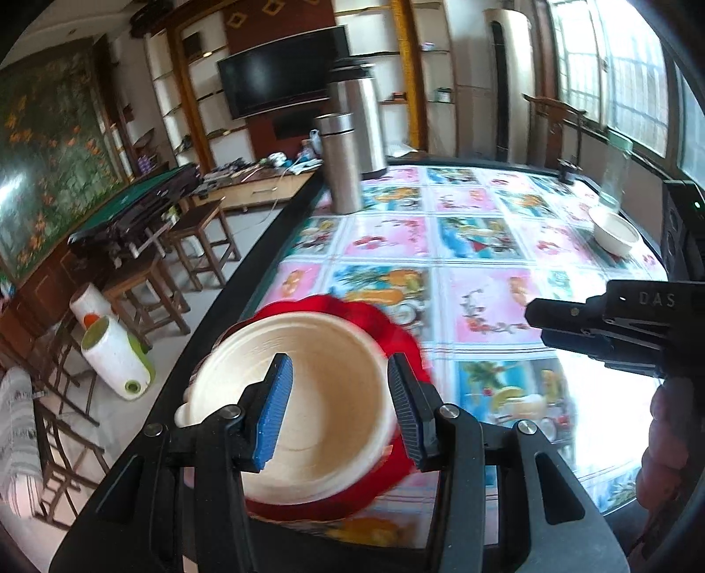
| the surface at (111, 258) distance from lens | 5.0 feet |
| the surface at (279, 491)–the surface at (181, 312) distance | 5.3 feet |
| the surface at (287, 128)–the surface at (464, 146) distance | 5.4 feet |
